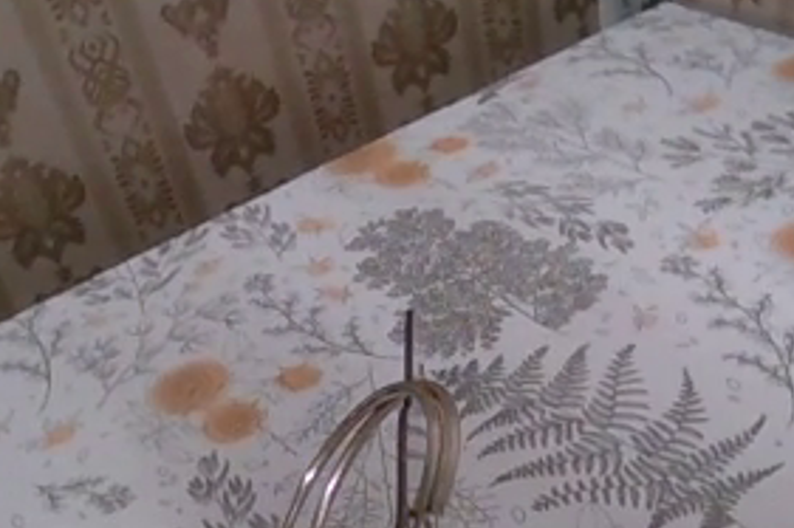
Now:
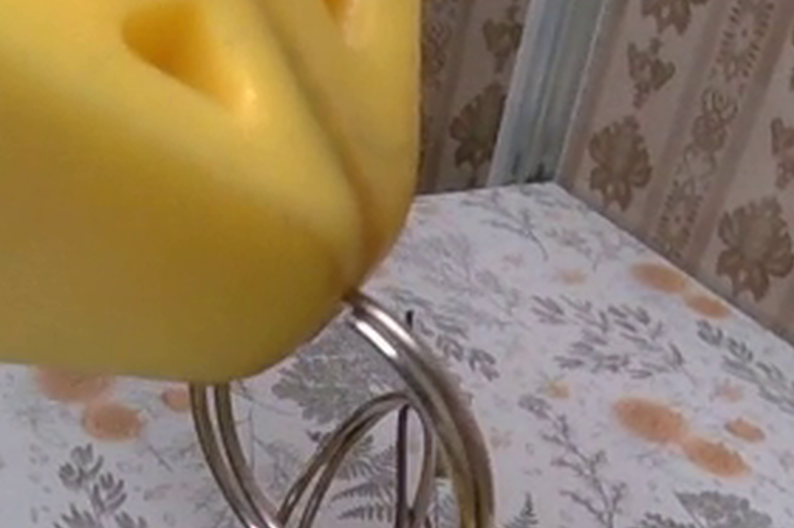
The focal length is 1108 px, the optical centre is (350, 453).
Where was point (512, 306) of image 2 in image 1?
[639, 159]
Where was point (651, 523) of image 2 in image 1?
out of view
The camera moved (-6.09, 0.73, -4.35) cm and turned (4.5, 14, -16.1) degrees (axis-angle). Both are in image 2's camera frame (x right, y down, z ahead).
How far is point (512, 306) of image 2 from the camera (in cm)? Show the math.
Same point in image 1: (639, 159)
Lens distortion: small
With the camera's turn undone = (639, 159) rotated by (-4.5, -14, 16.1) degrees = (417, 309)
Shift in x = 417 - 512 = -95 px
Pixels from centre = 417 - 350 = 67 px
Depth = (focal length * move right - pixels from centre * move ahead) / shift = (1108 * (-6.09) - 67 * (-4.35)) / (-95) = (-6747.72 - (-291.45)) / (-95) = -6456.27 / (-95) = 68.0 cm
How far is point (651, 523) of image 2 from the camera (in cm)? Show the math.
Same point in image 1: out of view, so can't triangulate
Depth ~ 52.9 cm
